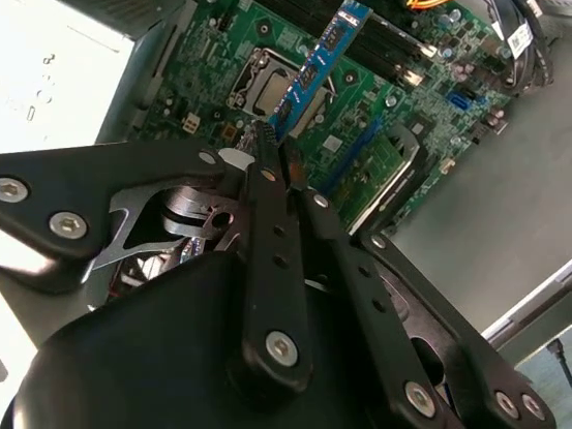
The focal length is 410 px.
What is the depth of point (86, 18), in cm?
16.1
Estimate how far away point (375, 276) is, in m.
0.10
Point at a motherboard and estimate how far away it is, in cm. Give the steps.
Pixel: (412, 95)
Endpoints: (195, 12), (473, 143)
Size in pixels = sqrt((473 - 195)^2 + (143 - 12)^2) = 307 px
Actual size ≈ 24.5 cm
Distance from the camera = focal length * actual size / size in pixels = 410 * 24.5 / 307 = 32.7 cm
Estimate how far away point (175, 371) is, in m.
0.06
